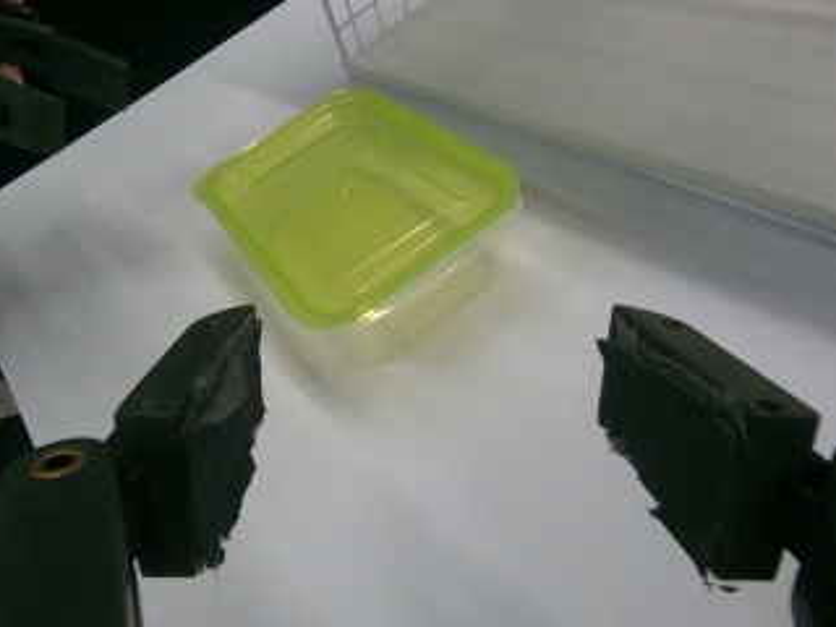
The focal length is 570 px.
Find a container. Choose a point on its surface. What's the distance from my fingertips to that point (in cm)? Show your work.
Where the fingertips would meet: at (428, 346), depth ≈ 11.2 cm
Container: at (359, 202), depth ≈ 33.0 cm
Forward = object depth − fingertip depth = 33.0 − 11.2 = 21.8 cm
Right of the fingertips ≈ -2.3 cm
Down from the fingertips ≈ -7.1 cm
Distance = √(forward² + right² + down²) = √(21.8² + (-2.3)² + (-7.1)²) = 23.0 cm
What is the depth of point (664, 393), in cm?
8.3
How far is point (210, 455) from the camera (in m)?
0.075
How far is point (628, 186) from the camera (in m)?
0.280
